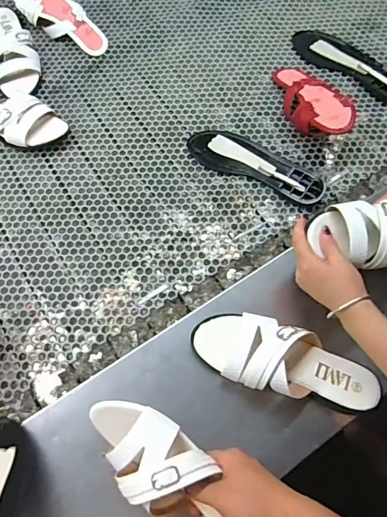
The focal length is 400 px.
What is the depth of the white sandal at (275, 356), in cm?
54.9
